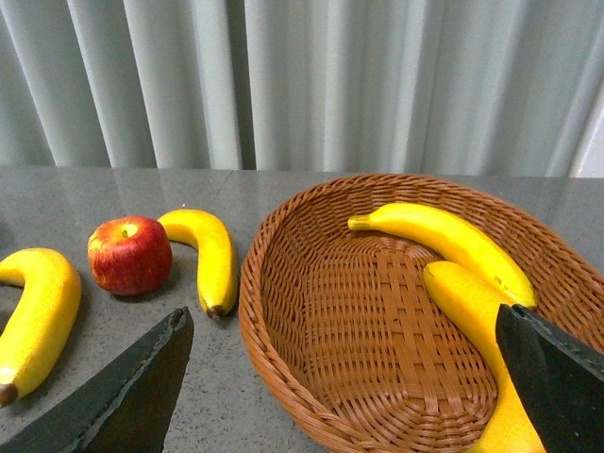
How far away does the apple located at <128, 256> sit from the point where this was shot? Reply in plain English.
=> The apple located at <128, 256> is at a depth of 32.5 centimeters.
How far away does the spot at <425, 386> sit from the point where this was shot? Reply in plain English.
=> The spot at <425, 386> is at a depth of 25.7 centimeters.
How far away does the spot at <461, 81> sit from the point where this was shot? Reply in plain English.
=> The spot at <461, 81> is at a depth of 58.6 centimeters.
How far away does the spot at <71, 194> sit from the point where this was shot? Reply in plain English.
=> The spot at <71, 194> is at a depth of 55.5 centimeters.
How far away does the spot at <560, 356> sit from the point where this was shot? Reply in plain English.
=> The spot at <560, 356> is at a depth of 7.7 centimeters.
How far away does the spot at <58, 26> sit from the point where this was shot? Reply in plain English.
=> The spot at <58, 26> is at a depth of 57.0 centimeters.
